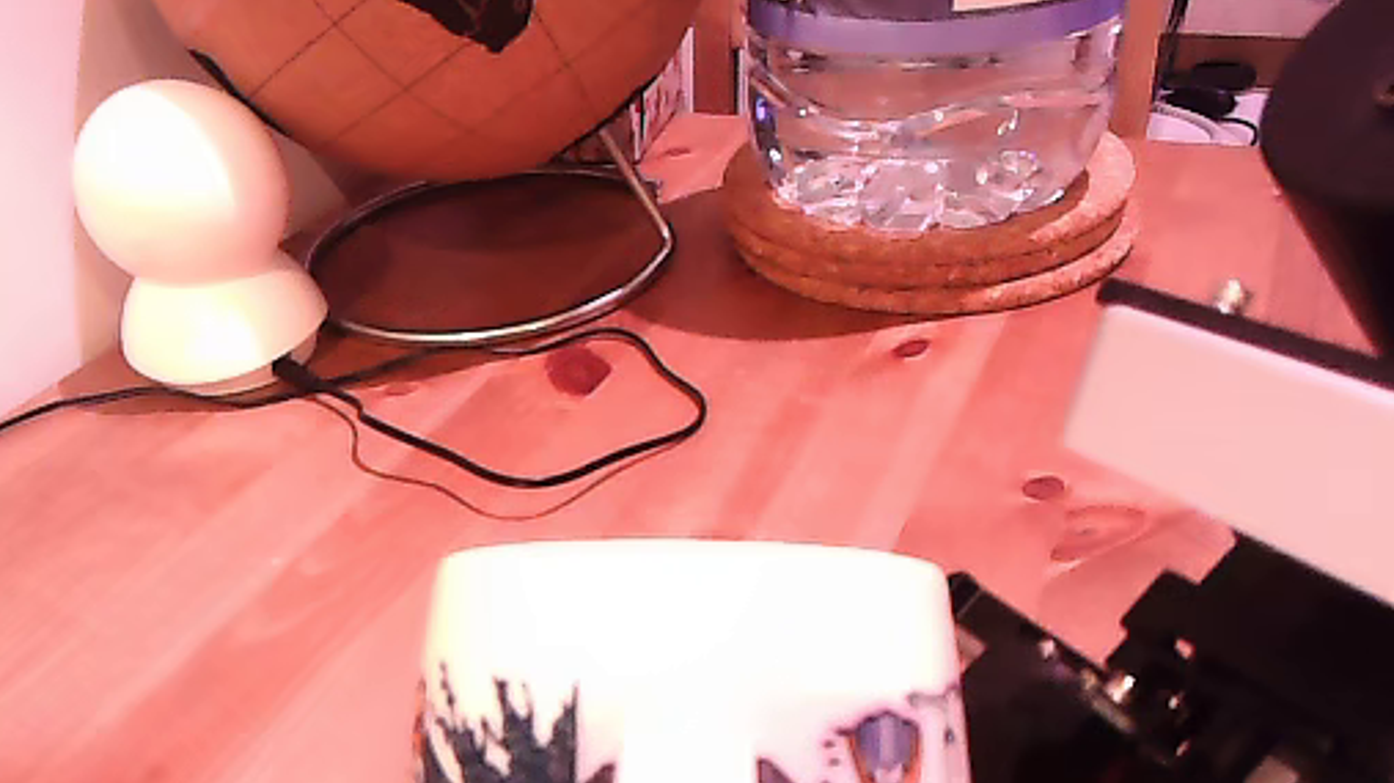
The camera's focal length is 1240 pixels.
<question>width check, the white lamp vs 20 centimeters: is it wider
1) No
2) Yes</question>
<answer>1)</answer>
<question>I need the length of the white lamp.
1) 17.6 centimeters
2) 12.1 centimeters</question>
<answer>2)</answer>
